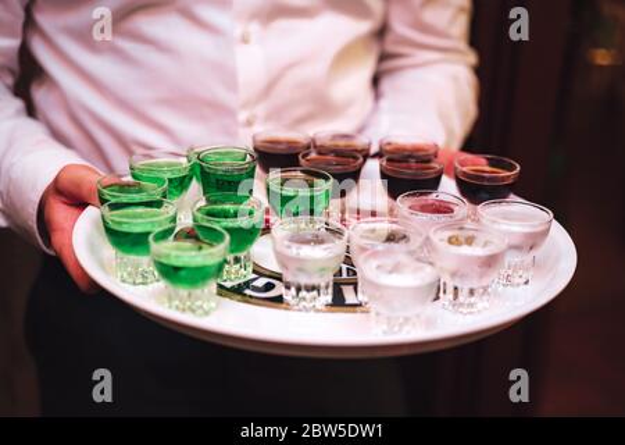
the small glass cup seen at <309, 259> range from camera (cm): 80.6
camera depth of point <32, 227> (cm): 93.7
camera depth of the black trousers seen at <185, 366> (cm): 97.4
